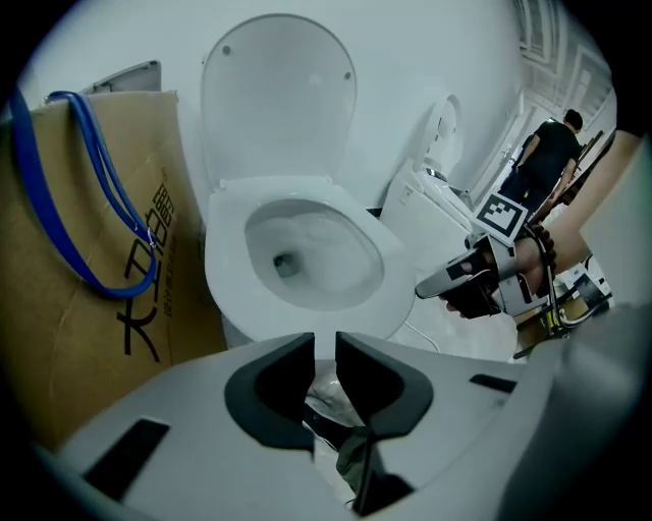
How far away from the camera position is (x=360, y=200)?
1018 millimetres

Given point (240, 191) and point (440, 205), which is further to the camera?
point (440, 205)

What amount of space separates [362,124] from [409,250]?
2.594ft

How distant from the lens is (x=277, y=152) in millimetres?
326

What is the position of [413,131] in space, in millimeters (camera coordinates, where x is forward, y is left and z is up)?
(710, -535, 785)

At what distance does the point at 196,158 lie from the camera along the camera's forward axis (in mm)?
390

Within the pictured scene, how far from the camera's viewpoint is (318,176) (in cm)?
43.1

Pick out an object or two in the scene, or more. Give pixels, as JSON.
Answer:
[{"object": "white plastic lid", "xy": [277, 97]}, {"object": "white ceramic bowl", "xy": [306, 259]}]

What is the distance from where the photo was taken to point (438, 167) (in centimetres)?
81.2

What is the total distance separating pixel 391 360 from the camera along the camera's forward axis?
0.222 ft

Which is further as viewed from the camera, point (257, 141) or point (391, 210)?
point (391, 210)

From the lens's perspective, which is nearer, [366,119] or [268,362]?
[268,362]

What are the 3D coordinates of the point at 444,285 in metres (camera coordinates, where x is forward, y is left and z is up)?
(0.176, -0.160, -0.035)

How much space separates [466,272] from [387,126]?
87.8 cm

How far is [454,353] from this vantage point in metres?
0.640

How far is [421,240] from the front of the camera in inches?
33.68

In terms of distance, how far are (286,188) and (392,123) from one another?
2.495 ft

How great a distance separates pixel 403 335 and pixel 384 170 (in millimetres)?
978
